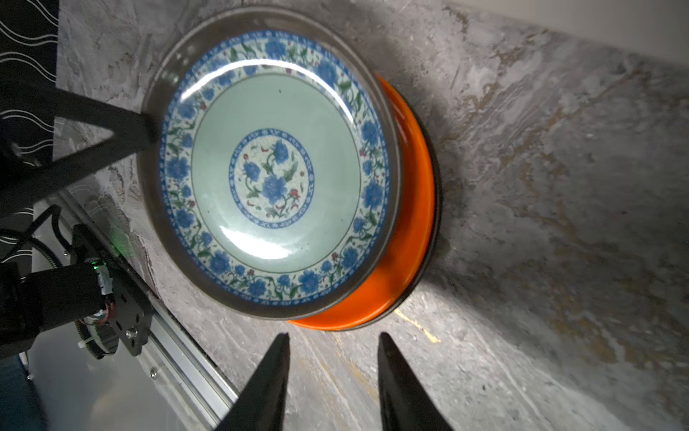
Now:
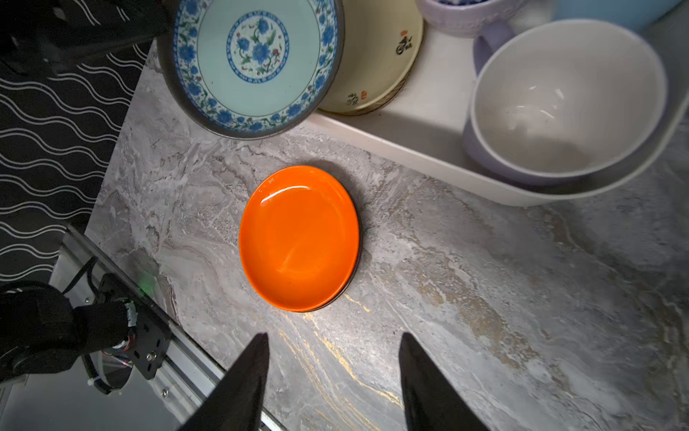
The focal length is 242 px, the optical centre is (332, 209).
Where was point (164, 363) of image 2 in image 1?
[149, 339]
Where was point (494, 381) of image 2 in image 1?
out of view
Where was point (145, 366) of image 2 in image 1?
[128, 341]
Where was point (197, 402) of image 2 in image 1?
[189, 392]
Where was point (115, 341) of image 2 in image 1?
[89, 311]
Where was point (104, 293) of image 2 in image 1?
[76, 250]
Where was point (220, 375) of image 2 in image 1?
[211, 370]
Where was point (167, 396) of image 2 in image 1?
[156, 378]
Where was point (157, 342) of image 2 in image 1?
[136, 317]
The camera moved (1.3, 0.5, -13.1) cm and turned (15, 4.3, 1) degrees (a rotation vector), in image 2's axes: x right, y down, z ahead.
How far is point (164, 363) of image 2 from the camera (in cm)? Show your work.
Match in image 1: (149, 339)
Lens distortion: small, but non-square pixels can throw off triangulation
Estimated depth ≈ 35.2 cm
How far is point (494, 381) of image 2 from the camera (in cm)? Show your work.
Match in image 1: out of view, so can't triangulate
Estimated depth ≈ 19.9 cm
